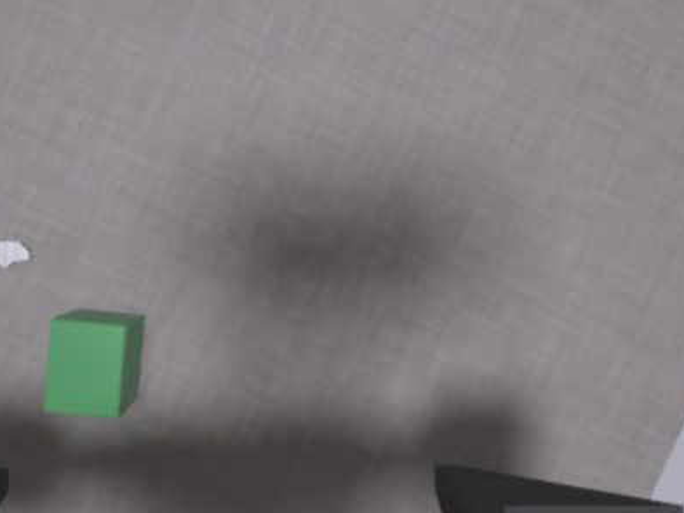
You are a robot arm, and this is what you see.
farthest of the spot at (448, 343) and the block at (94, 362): the spot at (448, 343)
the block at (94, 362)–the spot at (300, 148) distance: 9 centimetres
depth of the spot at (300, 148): 19 centimetres
